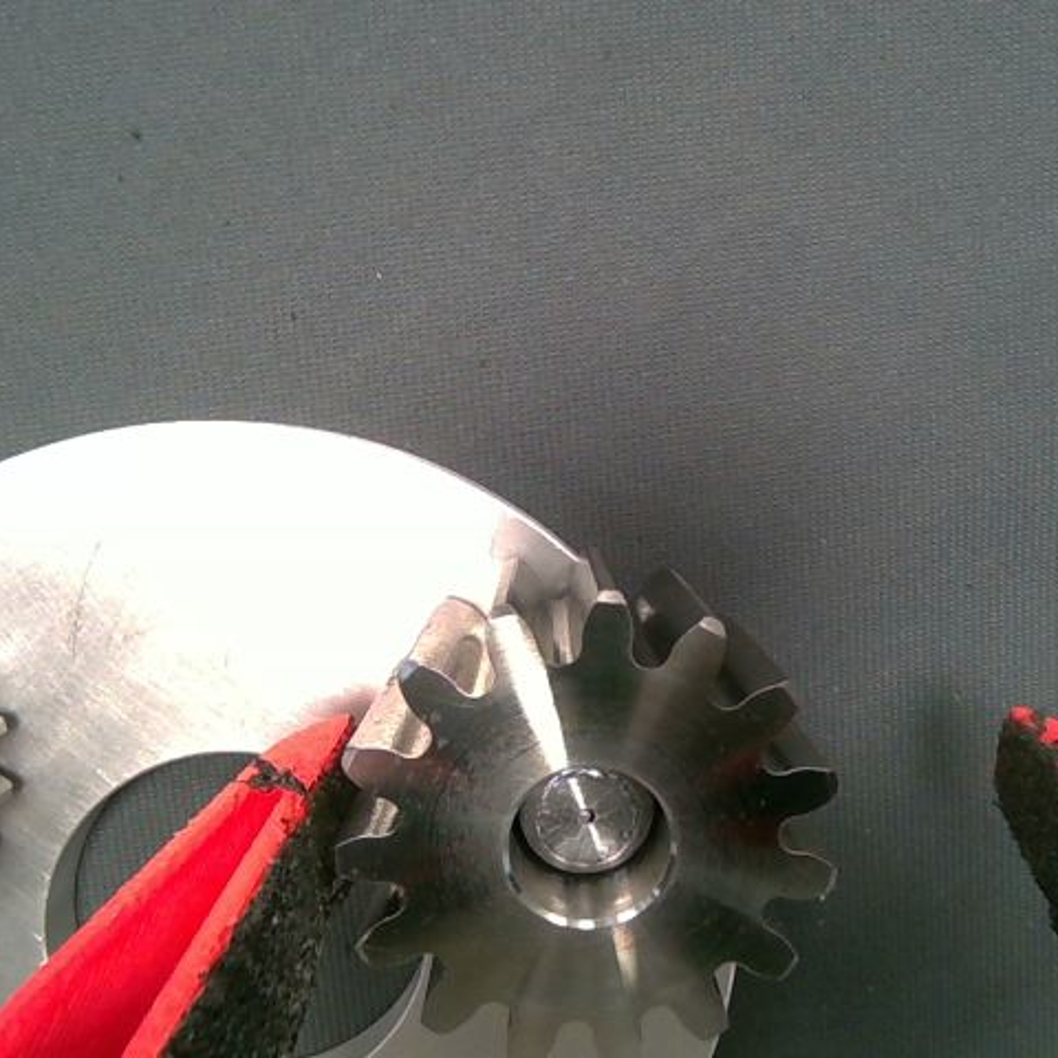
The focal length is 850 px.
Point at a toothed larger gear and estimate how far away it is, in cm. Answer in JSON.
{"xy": [587, 829], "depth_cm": 8.3}
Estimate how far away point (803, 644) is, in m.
0.124
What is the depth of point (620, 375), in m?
0.118
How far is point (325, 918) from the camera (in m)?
0.087
